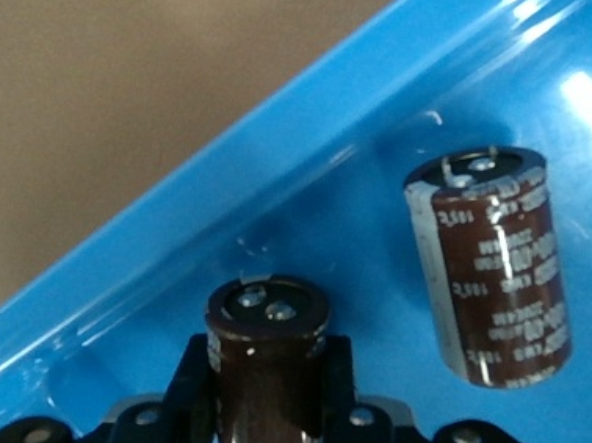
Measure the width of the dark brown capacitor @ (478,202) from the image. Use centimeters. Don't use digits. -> three centimetres
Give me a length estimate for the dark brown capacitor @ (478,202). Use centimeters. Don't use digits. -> five centimetres
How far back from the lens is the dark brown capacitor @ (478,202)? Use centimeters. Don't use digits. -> twelve centimetres
